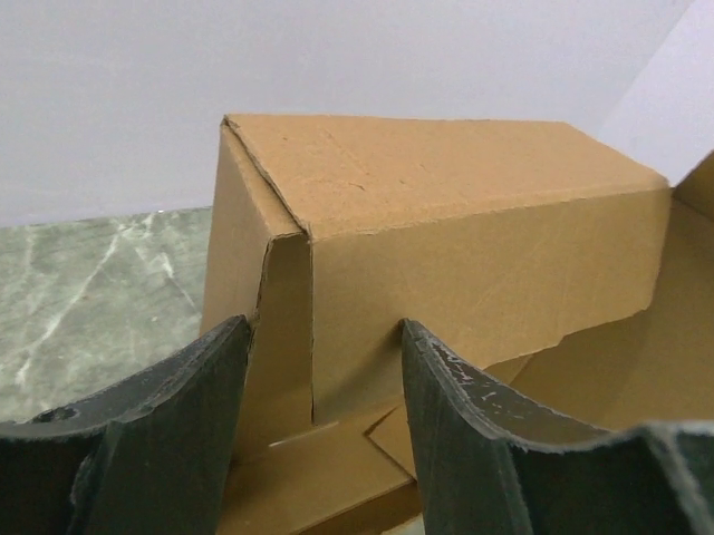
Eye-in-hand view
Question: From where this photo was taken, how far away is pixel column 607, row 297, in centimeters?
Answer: 20.3 cm from the camera.

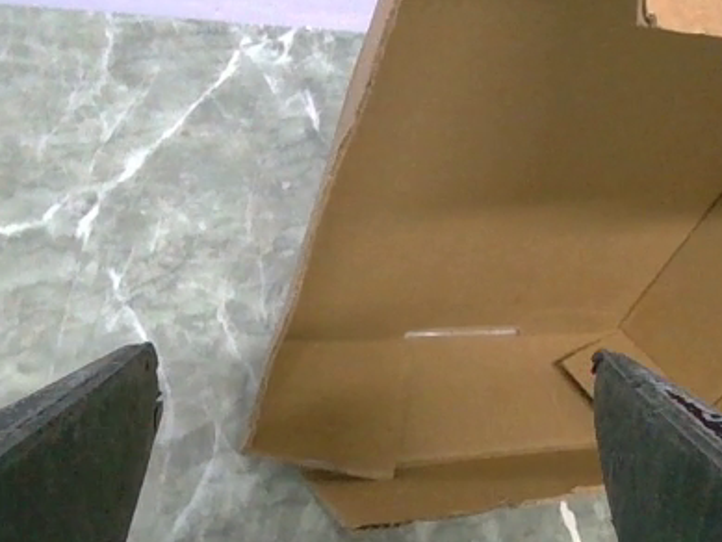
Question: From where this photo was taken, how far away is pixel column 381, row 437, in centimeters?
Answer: 32.6 cm from the camera.

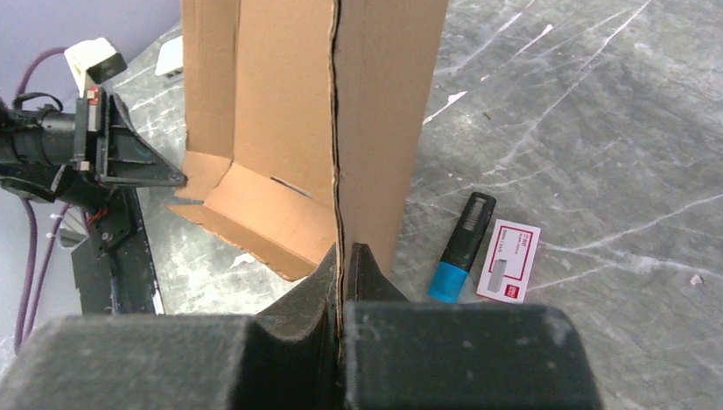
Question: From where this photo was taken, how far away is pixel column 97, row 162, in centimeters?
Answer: 40.5 cm from the camera.

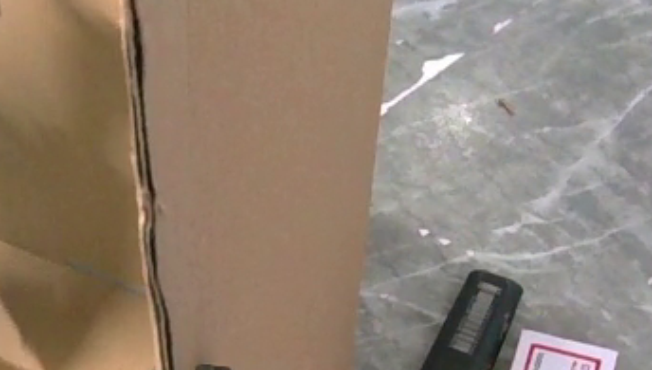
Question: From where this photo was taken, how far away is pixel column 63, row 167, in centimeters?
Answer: 41.4 cm from the camera.

